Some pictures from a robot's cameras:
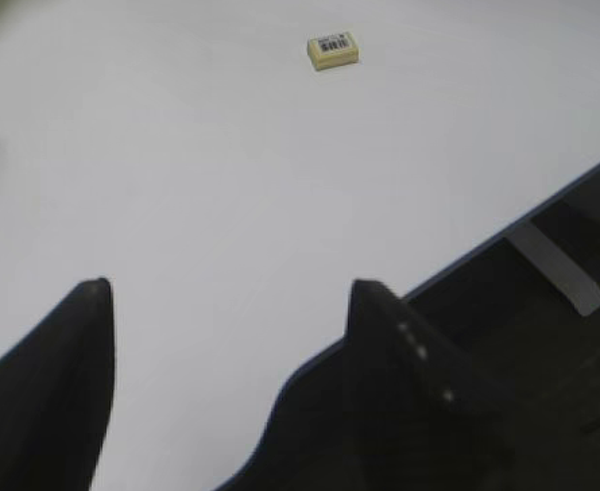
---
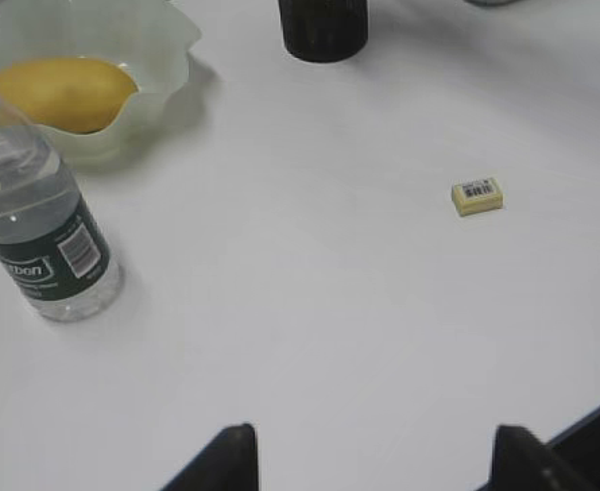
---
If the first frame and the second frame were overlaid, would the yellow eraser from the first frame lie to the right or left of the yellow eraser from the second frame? left
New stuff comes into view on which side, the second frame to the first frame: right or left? right
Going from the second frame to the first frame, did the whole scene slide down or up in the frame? up
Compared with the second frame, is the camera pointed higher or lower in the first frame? lower
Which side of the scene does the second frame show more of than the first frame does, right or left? left
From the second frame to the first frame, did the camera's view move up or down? down
